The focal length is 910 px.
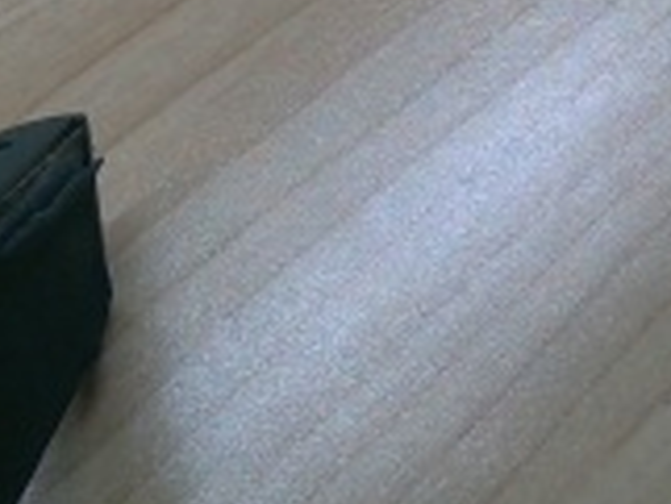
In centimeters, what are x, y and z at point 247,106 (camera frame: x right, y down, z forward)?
(-1.1, -1.8, 11.4)

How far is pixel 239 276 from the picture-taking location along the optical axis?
0.349ft

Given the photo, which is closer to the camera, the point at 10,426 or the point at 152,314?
the point at 10,426

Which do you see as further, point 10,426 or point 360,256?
point 360,256

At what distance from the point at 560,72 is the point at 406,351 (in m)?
0.042

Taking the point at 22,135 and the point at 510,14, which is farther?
the point at 510,14

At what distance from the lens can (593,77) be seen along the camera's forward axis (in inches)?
4.47

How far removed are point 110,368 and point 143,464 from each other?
1.1cm

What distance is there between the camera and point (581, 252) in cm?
10.5

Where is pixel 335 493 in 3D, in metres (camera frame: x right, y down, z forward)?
(0.000, 0.025, 0.098)

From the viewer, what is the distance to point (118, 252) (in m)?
0.108

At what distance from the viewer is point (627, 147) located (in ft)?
0.360

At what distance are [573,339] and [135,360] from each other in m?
0.049

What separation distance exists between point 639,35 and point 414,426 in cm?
5.9

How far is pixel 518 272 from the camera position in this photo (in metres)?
0.105

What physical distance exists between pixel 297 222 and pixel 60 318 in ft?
0.107

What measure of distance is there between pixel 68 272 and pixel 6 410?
0.015 meters

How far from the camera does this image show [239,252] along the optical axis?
10.8 centimetres

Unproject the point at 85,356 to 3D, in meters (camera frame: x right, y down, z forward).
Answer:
(-0.026, 0.011, 0.100)

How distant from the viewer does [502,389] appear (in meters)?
0.101

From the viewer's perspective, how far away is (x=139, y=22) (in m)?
0.119
